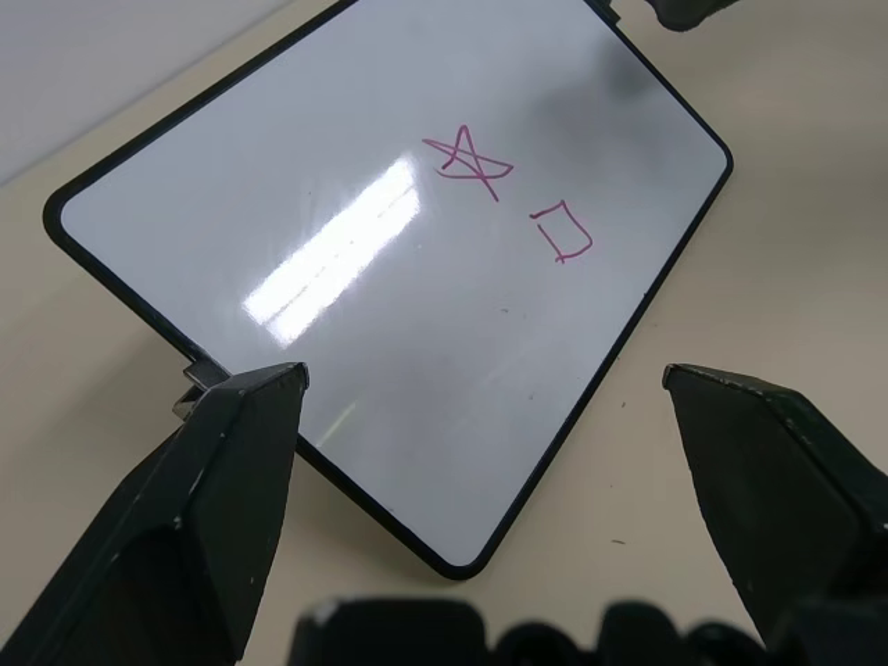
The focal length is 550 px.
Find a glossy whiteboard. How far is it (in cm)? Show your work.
Location: (436, 207)
Opposite edges: (258, 68), (602, 364)
Size in pixels = √((602 − 258)² + (364 − 68)²) = 454 px
True size ≈ 18.5 cm
Distance from the camera = focal length × true size ÷ size in pixels = 550 × 18.5 ÷ 454 = 22.4 cm
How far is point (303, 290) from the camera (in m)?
0.199
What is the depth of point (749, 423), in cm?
7.7
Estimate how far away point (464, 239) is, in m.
0.227
